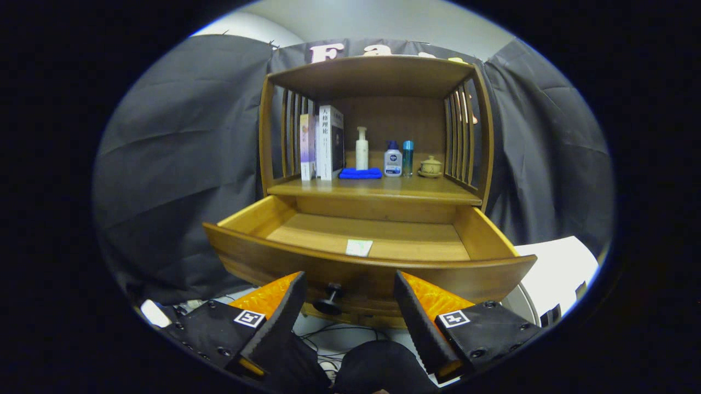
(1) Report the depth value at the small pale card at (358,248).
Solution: Approximately 377 mm
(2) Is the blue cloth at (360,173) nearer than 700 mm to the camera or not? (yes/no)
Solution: Yes
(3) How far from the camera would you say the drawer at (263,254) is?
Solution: Approximately 204 mm
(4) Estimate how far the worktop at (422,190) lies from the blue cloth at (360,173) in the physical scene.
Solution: Approximately 219 mm
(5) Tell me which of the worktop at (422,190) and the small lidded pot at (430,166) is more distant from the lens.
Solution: The small lidded pot
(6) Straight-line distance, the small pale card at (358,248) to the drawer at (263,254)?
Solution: Approximately 218 mm
